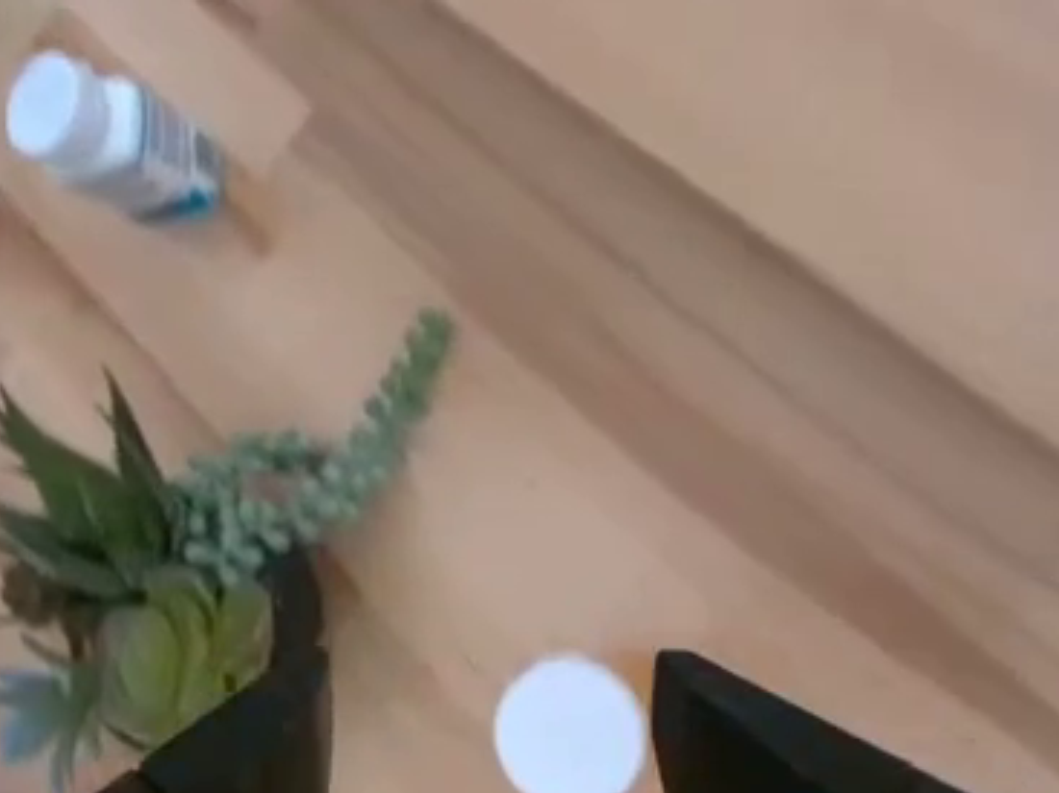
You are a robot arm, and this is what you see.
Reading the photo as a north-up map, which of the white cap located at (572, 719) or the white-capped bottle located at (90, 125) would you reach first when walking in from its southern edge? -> the white cap
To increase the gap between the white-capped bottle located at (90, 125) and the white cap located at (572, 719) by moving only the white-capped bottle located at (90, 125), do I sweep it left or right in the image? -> left
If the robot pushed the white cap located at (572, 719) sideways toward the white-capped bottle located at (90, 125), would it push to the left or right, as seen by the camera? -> left
